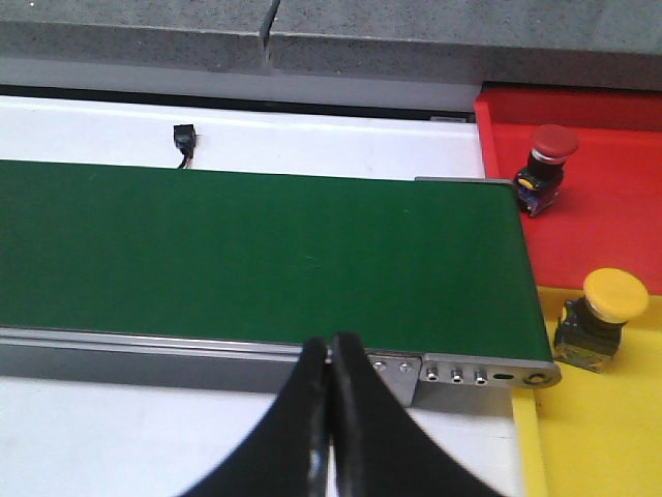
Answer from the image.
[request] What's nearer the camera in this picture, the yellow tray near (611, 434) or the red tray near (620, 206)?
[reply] The yellow tray is closer to the camera.
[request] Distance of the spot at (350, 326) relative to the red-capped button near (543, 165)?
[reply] Straight line: 22.8 centimetres.
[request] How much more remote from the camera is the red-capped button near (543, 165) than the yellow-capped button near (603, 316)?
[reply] Close to 10.4 centimetres.
